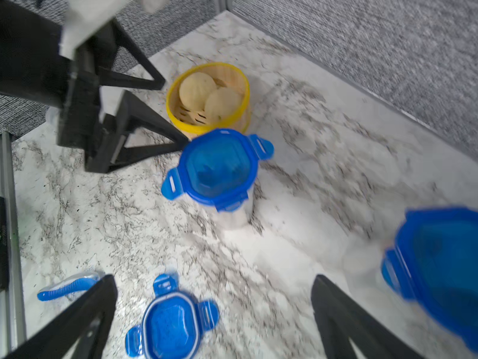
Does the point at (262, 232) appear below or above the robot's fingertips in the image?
In the image, the point at (262, 232) is above the robot's fingertips.
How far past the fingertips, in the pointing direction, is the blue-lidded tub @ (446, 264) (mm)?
Estimated 44 mm.
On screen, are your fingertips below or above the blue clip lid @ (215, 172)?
In the image, the fingertips are below the blue clip lid @ (215, 172).
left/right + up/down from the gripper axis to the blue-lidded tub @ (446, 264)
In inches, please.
The gripper should go 6.7 in to the right and 1.4 in down.
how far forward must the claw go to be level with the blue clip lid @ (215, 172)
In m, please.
Around 0.131 m to go.
